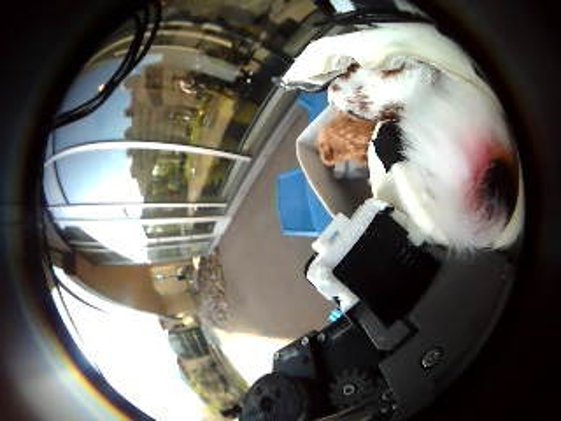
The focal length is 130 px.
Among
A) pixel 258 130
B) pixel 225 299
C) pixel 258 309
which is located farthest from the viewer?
pixel 225 299

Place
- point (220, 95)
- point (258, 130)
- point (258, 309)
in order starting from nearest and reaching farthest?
point (220, 95) → point (258, 130) → point (258, 309)

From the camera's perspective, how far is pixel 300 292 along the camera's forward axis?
146.2cm

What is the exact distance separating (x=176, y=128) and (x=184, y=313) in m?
8.006

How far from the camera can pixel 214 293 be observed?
400.2cm

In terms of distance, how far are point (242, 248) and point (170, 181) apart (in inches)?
67.28

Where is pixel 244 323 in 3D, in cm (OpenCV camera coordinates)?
(-87.8, 306.1, 271.0)

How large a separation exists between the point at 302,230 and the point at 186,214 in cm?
238.6

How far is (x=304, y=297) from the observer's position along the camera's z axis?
1.422 m

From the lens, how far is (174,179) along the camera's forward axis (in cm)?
156.4

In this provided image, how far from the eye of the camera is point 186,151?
4.401 ft

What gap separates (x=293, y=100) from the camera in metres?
1.166

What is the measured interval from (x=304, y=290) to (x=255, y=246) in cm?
106.4

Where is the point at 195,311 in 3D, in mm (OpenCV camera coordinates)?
(-4274, 5393, 4972)

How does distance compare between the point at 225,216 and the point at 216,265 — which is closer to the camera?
the point at 225,216

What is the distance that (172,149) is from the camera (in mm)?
1193

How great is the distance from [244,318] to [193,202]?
3018mm

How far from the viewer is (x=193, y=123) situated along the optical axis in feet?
3.764

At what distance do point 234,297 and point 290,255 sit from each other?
2658 mm

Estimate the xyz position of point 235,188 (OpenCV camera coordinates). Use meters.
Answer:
(-0.690, -0.309, 2.111)

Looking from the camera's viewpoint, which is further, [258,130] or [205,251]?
[205,251]

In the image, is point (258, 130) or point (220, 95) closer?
point (220, 95)

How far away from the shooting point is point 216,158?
1637 mm
